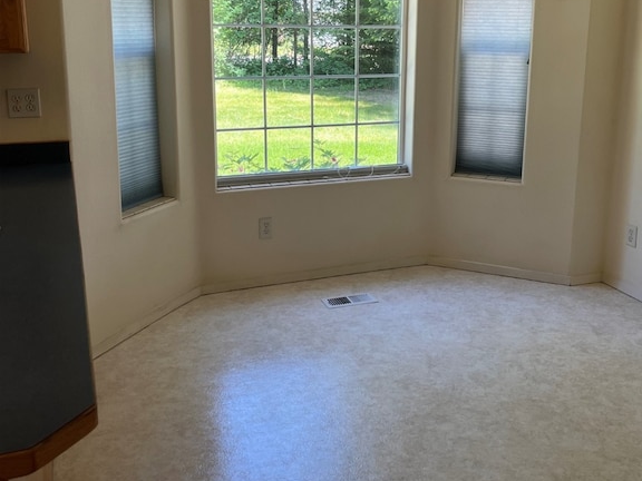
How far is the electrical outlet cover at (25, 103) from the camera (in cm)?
243.6
